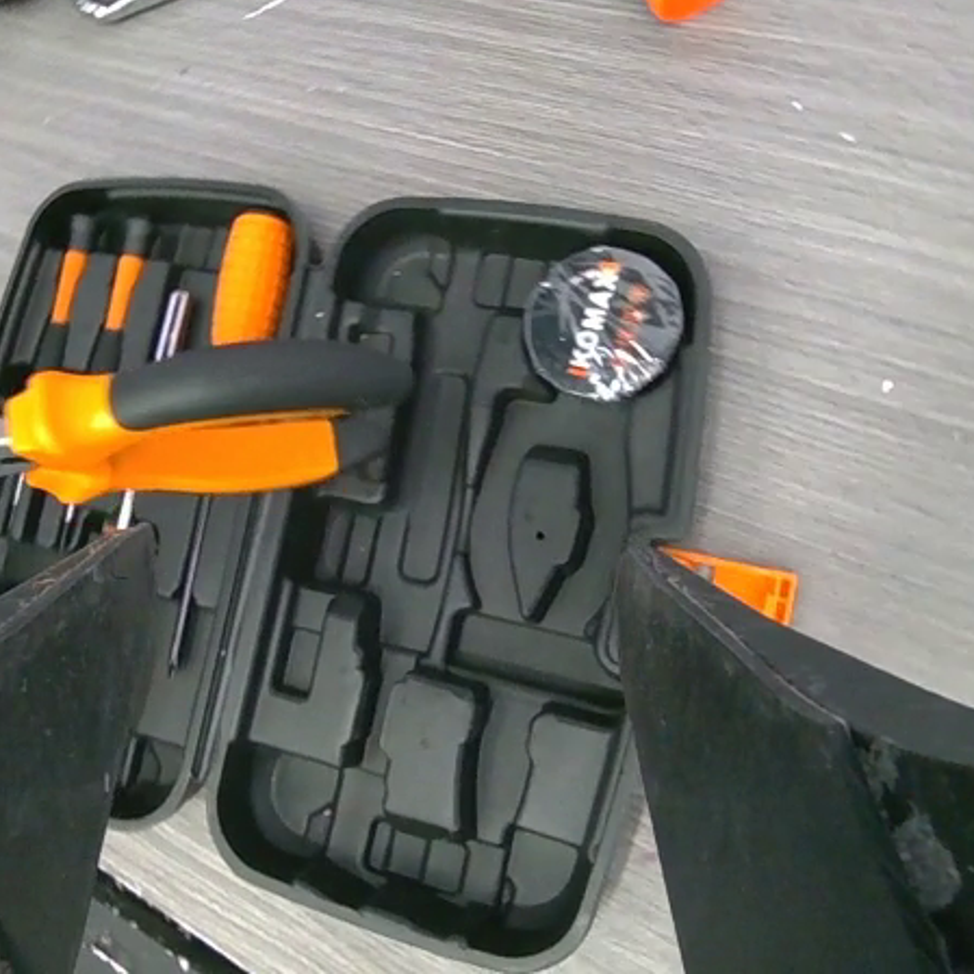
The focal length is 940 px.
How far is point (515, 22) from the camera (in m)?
0.383
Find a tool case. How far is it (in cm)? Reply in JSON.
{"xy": [385, 712], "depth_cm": 33.9}
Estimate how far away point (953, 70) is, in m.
0.321
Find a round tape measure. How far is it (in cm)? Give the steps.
Position in the image: (601, 313)
Edge pixels: (578, 396), (627, 250)
Span in pixels = √((627 − 578)² + (396 − 250)²) = 154 px
Physical span ≈ 5.3 cm
Depth = focal length × physical span ÷ span in pixels = 940 × 5.3 ÷ 154 = 32.4 cm
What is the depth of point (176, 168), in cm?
43.1
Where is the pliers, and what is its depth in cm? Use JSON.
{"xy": [231, 419], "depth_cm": 21.5}
